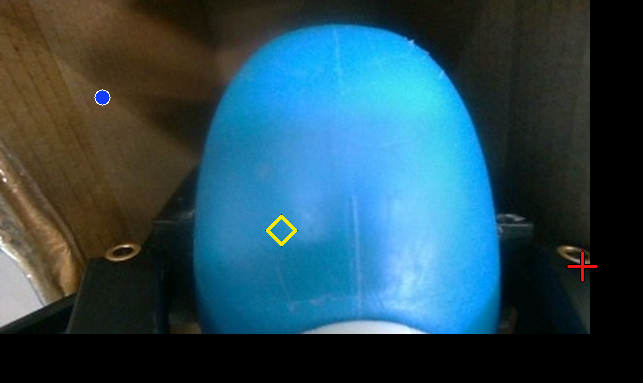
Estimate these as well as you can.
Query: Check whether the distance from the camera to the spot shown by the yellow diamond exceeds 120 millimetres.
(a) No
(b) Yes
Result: a
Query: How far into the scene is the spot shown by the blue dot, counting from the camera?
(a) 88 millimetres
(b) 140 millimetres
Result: a
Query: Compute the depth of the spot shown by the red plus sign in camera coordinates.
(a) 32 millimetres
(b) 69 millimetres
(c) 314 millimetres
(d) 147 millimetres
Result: b
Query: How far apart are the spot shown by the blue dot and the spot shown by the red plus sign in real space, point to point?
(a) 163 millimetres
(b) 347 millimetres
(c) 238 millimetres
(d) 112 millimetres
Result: d
